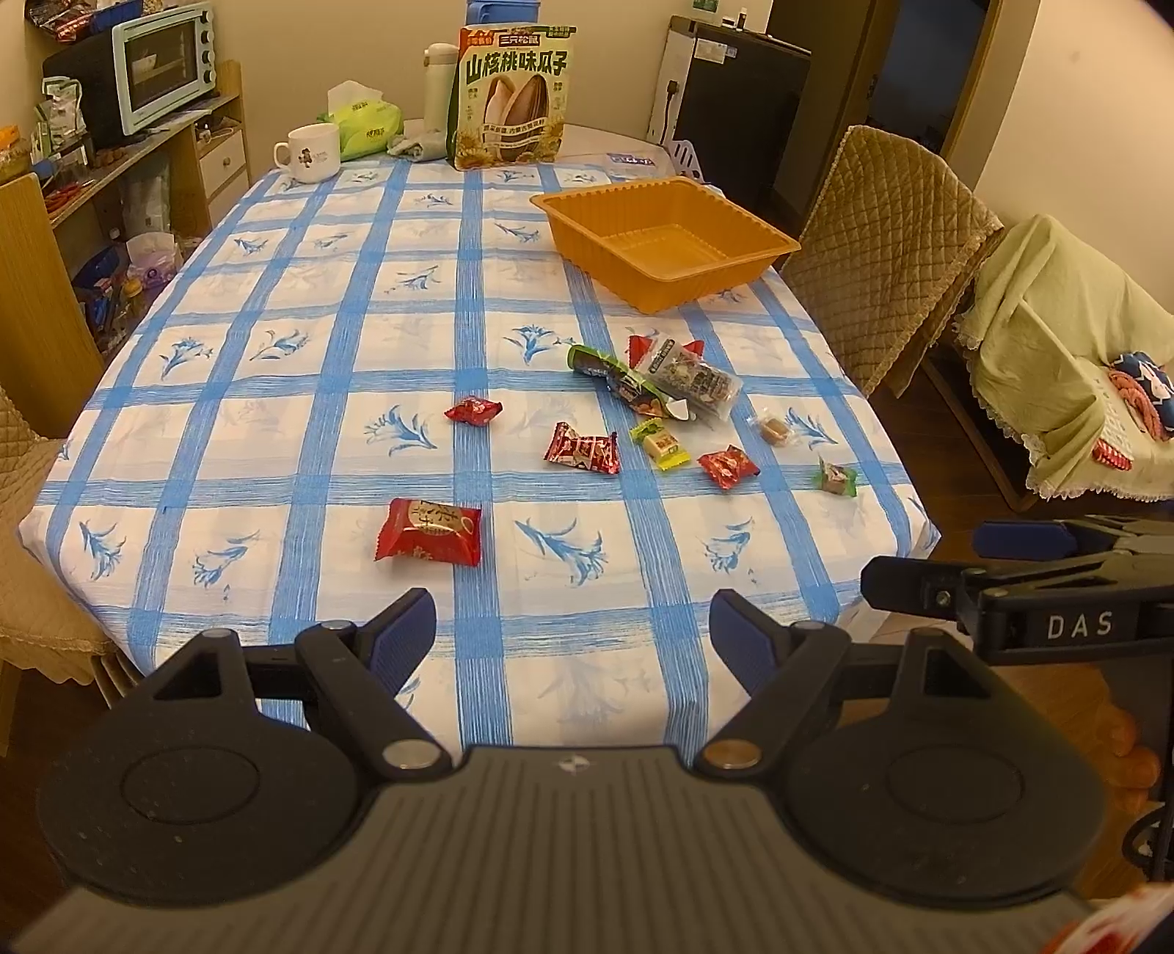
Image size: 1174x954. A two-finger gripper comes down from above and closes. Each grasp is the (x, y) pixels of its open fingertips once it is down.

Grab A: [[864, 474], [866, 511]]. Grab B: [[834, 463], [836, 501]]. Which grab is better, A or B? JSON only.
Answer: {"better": "B", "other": "misses"}

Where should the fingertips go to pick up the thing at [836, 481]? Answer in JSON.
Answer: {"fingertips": [[832, 510], [836, 456]]}

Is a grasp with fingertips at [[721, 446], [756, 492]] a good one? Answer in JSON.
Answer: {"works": true}

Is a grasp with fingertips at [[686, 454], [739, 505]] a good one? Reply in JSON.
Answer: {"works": true}

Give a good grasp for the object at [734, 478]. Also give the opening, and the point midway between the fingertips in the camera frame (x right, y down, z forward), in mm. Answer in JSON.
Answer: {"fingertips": [[707, 449], [750, 492]], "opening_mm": 52, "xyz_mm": [125, 6, 427]}

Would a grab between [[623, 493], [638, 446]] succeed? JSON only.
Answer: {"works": false, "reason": "misses"}

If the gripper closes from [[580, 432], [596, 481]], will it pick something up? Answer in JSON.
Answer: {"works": false, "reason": "slips"}

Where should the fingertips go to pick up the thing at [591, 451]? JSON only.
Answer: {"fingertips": [[569, 489], [592, 425]]}

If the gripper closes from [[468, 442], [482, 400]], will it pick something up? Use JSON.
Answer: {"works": true}

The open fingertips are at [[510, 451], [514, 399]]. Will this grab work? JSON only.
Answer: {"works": false, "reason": "slips"}

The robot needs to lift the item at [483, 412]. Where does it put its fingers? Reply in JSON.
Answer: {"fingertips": [[470, 447], [481, 396]]}

